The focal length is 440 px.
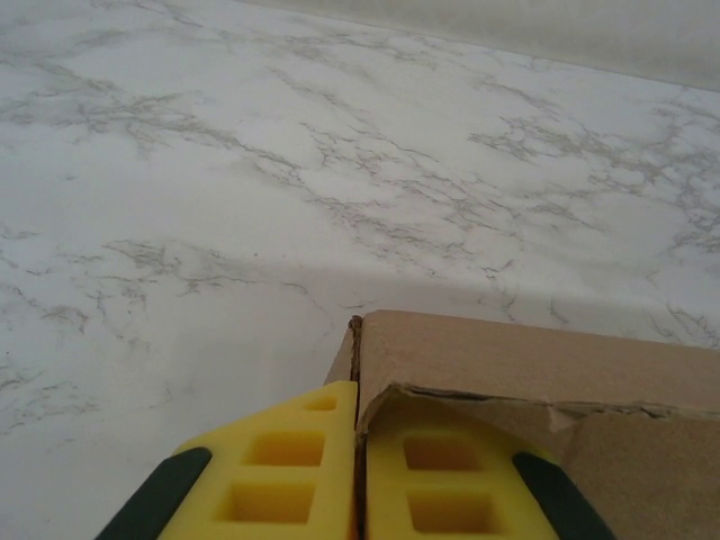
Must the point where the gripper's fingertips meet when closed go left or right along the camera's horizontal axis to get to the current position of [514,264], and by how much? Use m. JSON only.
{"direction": "right", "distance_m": 0.117}

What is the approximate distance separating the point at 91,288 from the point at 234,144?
0.154 meters

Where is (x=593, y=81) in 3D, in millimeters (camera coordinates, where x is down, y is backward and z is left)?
(-217, -508, -274)

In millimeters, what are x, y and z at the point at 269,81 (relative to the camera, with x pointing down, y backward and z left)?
(-171, -402, 82)

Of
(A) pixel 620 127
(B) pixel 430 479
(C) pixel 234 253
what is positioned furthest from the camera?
(A) pixel 620 127

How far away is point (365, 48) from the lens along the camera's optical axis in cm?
46.0

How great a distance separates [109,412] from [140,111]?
241 millimetres

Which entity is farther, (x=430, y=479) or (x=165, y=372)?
(x=165, y=372)

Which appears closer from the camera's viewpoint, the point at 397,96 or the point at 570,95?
the point at 397,96

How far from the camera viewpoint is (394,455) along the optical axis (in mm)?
64

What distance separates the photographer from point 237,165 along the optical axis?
1.111ft

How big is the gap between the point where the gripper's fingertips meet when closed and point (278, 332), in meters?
0.181

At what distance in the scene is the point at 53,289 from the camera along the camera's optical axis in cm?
25.9

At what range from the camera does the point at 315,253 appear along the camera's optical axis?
0.306 meters

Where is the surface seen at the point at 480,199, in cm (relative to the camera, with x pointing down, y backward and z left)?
(-5.7, -36.5, -10.1)

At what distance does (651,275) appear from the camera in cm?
35.2

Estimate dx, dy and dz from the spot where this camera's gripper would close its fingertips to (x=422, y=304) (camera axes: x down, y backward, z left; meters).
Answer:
(-0.005, -0.203, -0.042)

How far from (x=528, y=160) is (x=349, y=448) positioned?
15.54 inches

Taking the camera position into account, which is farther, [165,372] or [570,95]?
[570,95]

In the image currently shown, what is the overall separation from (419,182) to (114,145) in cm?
23.7

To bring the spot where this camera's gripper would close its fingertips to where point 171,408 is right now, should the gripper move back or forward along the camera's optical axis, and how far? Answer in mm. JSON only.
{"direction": "forward", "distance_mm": 139}

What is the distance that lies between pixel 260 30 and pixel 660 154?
43.0cm

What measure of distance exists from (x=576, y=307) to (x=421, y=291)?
4.64 inches

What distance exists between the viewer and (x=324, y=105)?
0.398 metres

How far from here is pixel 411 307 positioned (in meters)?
0.295

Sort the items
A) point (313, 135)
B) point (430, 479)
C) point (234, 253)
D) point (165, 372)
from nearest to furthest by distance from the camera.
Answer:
point (430, 479) < point (165, 372) < point (234, 253) < point (313, 135)

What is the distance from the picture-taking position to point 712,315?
0.339 m
